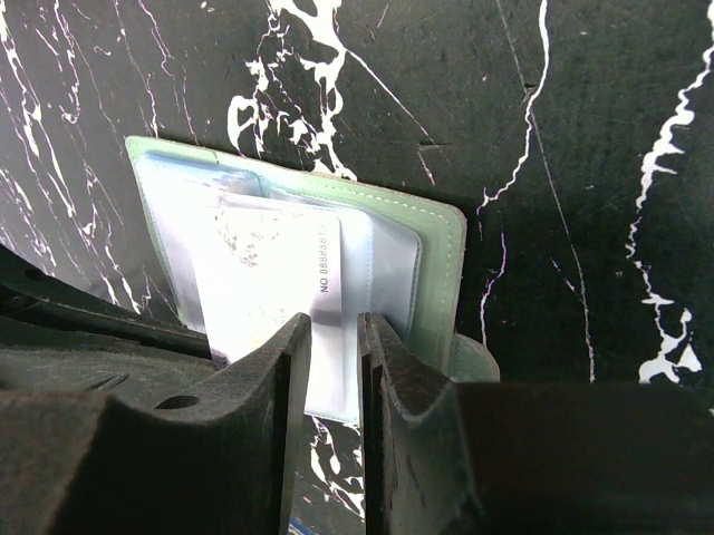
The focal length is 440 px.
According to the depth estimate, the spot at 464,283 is 13 cm from the camera.
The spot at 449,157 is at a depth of 11 cm.
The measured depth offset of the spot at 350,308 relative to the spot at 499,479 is 11 cm.
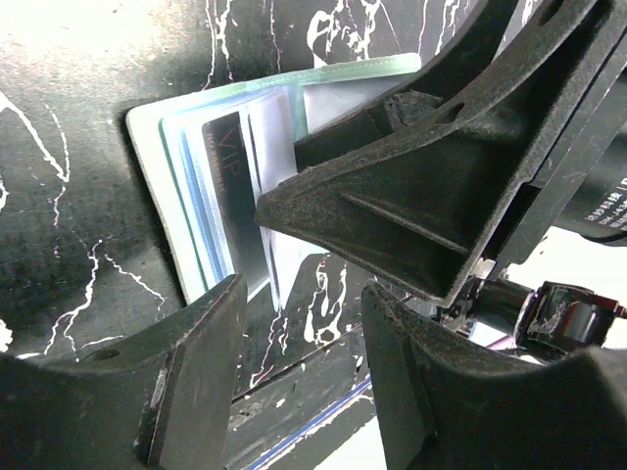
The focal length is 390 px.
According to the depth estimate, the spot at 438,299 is 13 cm from the camera.
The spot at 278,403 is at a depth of 27 cm.
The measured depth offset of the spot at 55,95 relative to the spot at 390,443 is 3 cm.
